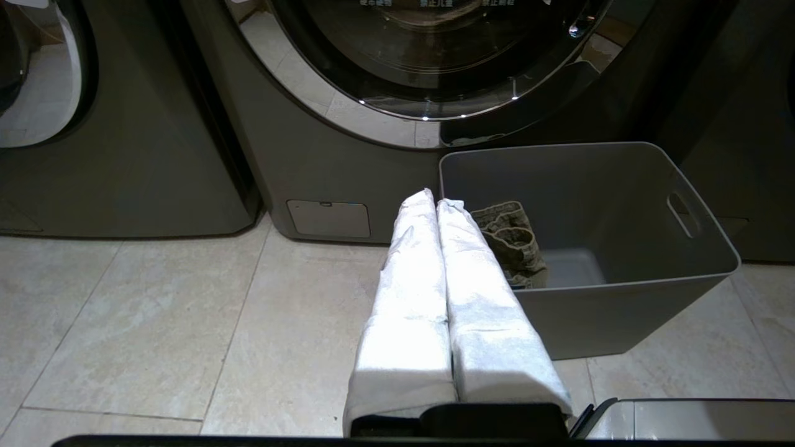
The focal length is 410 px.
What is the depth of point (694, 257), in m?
0.571
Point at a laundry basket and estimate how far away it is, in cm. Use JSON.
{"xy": [638, 252], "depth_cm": 69.6}
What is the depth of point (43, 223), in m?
0.842
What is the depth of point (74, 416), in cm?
67.3
